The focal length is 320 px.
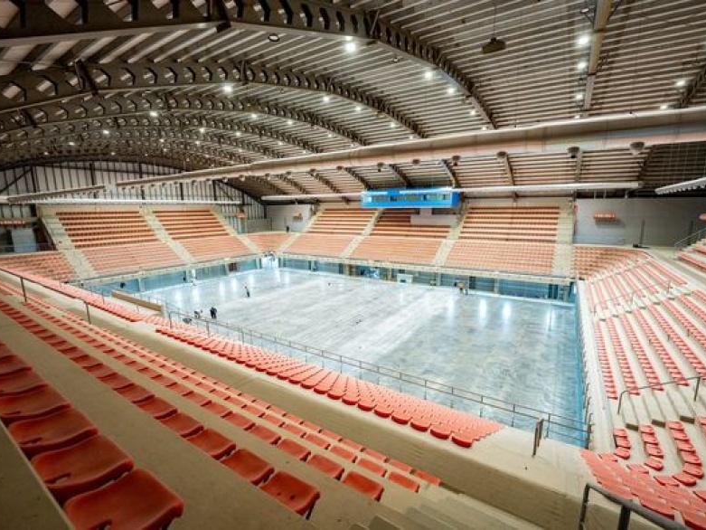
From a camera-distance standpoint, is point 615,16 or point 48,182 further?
point 48,182

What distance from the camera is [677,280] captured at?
508 inches

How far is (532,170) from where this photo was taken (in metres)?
20.5

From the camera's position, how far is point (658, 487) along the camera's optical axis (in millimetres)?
4270

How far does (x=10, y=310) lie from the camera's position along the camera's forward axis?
26.3ft

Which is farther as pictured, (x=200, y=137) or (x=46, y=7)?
(x=200, y=137)

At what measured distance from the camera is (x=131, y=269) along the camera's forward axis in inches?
970

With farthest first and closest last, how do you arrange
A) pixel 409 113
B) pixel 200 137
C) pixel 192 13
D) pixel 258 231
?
pixel 258 231 > pixel 200 137 > pixel 409 113 > pixel 192 13

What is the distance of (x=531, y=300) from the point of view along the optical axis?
20.3 m

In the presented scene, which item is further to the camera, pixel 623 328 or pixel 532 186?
pixel 532 186

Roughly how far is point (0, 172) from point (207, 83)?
2323 cm

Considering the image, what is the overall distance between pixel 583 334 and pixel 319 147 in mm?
18493

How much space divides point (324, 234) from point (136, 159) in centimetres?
1745

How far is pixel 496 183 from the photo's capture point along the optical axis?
23.3 meters

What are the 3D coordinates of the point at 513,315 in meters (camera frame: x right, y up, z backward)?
(9.00, -2.80, -17.54)

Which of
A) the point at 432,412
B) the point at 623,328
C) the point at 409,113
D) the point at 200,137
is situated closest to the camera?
the point at 432,412

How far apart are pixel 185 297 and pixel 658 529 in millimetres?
23861

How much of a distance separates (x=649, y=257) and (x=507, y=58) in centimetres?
1517

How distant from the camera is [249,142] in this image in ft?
73.7

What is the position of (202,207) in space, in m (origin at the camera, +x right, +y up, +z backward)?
(-16.01, 6.13, -35.60)

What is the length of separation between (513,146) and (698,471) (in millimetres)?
6746

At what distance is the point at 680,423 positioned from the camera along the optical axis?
6.17 meters

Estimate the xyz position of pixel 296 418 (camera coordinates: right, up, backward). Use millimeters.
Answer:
(-933, -2601, -5558)
